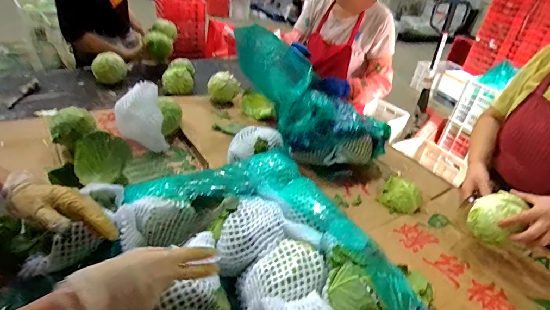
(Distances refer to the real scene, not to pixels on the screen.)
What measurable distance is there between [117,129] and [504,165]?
112.2 centimetres

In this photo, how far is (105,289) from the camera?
15.56 inches

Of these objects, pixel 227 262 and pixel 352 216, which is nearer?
pixel 227 262

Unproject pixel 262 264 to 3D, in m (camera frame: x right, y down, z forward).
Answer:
(-0.021, 0.187, 0.563)

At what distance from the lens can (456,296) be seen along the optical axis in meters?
0.69

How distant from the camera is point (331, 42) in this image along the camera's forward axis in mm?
1369

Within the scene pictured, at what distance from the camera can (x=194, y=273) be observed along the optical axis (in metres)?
0.46

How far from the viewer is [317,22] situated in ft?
4.73

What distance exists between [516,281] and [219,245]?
67.9cm

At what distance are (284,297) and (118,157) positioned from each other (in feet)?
1.69

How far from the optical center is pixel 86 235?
0.59 metres

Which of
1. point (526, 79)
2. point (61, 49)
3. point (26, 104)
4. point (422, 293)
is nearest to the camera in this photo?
point (422, 293)

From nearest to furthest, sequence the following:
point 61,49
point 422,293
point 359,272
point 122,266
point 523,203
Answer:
point 122,266 → point 359,272 → point 422,293 → point 523,203 → point 61,49

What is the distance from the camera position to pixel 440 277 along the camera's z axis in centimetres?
72.2

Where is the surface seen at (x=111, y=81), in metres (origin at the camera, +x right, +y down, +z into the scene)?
(-0.630, -0.281, 1.277)

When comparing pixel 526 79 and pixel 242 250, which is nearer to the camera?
pixel 242 250

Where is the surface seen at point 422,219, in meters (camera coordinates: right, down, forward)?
(0.396, 0.175, 0.882)

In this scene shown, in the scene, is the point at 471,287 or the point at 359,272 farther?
the point at 471,287

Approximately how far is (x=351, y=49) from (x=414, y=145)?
2.461 feet

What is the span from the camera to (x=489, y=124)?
97.7 cm

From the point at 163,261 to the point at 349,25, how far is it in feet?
3.93

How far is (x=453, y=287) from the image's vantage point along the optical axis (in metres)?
0.70

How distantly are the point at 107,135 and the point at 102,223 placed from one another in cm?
34.7
